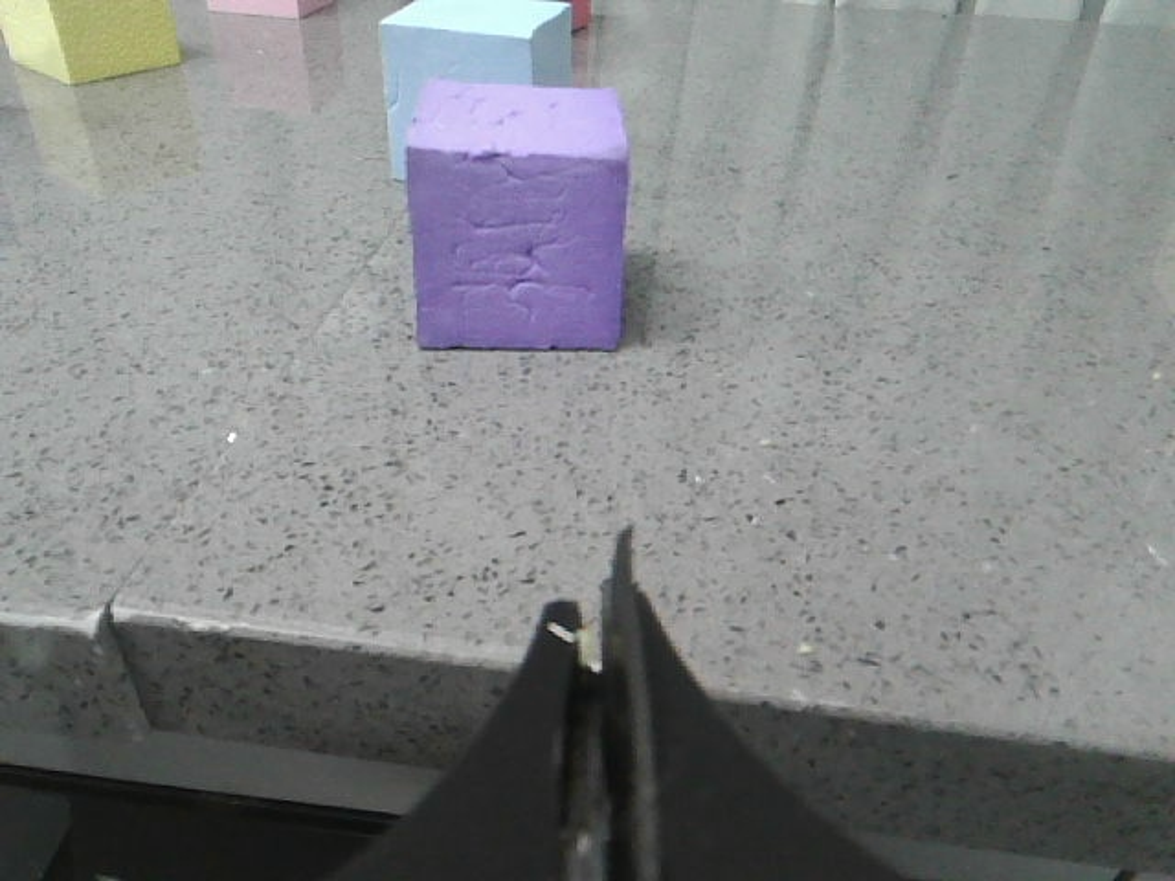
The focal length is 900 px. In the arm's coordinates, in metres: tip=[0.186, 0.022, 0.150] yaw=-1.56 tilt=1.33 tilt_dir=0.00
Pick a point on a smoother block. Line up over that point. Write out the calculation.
Smoother block: at (474, 55)
Going straight down, the gripper lands at: (604, 667)
Gap right in the image ≈ -0.042 m
Gap up in the image ≈ 0.271 m
Image right, in the arm's axes = (cos(yaw), sin(yaw)) = (cos(-1.56), sin(-1.56)) = (0.011, -1.000)
Image up, in the arm's axes = (-sin(yaw), cos(yaw)) = (1.000, 0.011)
Move = gap right × image right + gap up × image up = -0.042 × (0.011, -1.000) + 0.271 × (1.000, 0.011) = (0.271, 0.045) m
Target = tip + move = (0.186, 0.022) + (0.271, 0.045) = (0.457, 0.067) m
Distance to move = √(0.271² + 0.045²) = 0.275 m
Lined up before the move (within 0.02 m)? 0.275 ≥ 0.02, so no
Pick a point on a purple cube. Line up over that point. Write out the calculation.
Purple cube: at (518, 215)
Going straight down, the gripper lands at: (604, 667)
Gap right in the image ≈ -0.020 m
Gap up in the image ≈ 0.151 m
Image right, in the arm's axes = (cos(yaw), sin(yaw)) = (cos(-1.56), sin(-1.56)) = (0.011, -1.000)
Image up, in the arm's axes = (-sin(yaw), cos(yaw)) = (1.000, 0.011)
Move = gap right × image right + gap up × image up = -0.020 × (0.011, -1.000) + 0.151 × (1.000, 0.011) = (0.151, 0.022) m
Target = tip + move = (0.186, 0.022) + (0.151, 0.022) = (0.337, 0.044) m
Distance to move = √(0.151² + 0.022²) = 0.153 m
Lined up before the move (within 0.02 m)? 0.153 ≥ 0.02, so no
